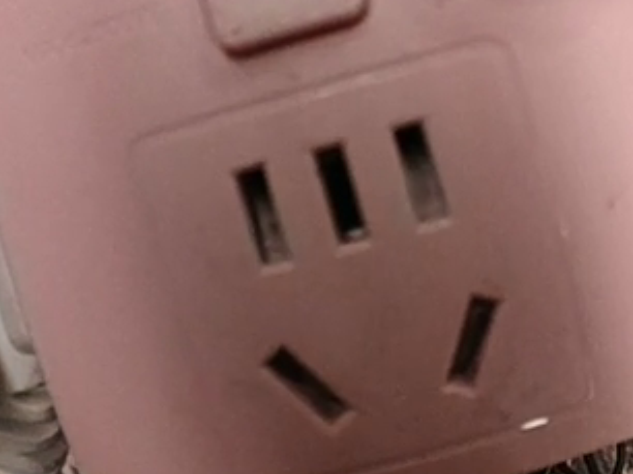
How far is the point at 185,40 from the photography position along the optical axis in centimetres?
5.3

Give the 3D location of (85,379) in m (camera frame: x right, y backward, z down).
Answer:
(-0.020, -0.059, 0.013)

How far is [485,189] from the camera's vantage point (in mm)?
54

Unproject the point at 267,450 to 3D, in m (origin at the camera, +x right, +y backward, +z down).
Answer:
(-0.004, -0.060, 0.018)

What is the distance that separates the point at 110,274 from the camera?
0.188 feet

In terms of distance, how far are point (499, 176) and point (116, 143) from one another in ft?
0.100

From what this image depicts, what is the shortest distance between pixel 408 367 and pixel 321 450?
0.011m

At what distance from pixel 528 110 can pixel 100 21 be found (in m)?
0.035

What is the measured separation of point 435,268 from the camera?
0.056m

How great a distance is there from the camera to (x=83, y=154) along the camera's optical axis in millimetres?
56

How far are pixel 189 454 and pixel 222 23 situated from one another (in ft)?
0.118

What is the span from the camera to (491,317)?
0.056 m

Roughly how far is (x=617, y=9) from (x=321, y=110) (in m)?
0.025

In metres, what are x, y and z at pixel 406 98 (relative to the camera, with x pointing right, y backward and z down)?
(0.007, -0.053, -0.011)

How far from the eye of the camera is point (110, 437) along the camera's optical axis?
0.060 m

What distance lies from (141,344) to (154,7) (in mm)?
27

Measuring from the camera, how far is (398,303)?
5.6 cm

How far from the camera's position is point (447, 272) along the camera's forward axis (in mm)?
56
